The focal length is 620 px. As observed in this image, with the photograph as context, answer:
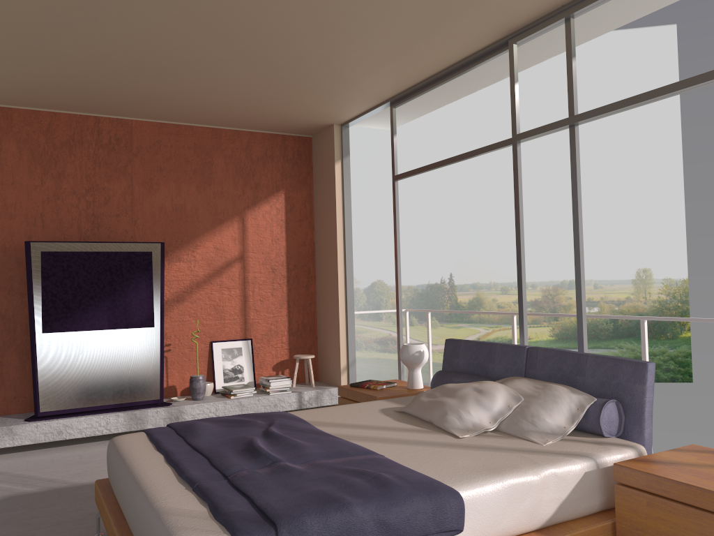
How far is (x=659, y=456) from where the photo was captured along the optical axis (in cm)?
274

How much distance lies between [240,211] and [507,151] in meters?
17.9

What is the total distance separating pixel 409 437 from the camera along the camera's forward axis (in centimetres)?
320

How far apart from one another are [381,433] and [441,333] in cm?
2028

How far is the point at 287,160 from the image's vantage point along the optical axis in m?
7.16

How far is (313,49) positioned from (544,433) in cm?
320

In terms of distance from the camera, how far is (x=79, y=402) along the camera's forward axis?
557cm

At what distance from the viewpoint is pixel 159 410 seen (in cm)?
580

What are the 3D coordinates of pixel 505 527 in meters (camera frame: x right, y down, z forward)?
(0.60, 1.04, 2.49)

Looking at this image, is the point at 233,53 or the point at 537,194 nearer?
the point at 233,53

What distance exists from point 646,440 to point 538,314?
2.33 m

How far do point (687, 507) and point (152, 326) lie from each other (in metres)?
4.82

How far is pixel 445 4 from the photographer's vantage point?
3.99m

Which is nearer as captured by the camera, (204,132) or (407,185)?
(204,132)

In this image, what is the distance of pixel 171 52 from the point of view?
465cm

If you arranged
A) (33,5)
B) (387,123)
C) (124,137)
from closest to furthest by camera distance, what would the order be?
1. (33,5)
2. (124,137)
3. (387,123)

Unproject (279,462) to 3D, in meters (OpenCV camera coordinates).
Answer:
(-0.33, 0.82, 2.63)

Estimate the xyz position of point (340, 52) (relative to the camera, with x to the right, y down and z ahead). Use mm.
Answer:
(-126, -1652, 4750)

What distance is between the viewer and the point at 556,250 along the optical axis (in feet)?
74.1

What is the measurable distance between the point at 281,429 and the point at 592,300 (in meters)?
21.0

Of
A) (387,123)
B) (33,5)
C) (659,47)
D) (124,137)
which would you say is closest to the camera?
(33,5)

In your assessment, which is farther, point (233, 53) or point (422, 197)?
point (422, 197)

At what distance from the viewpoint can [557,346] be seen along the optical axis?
22.5 metres
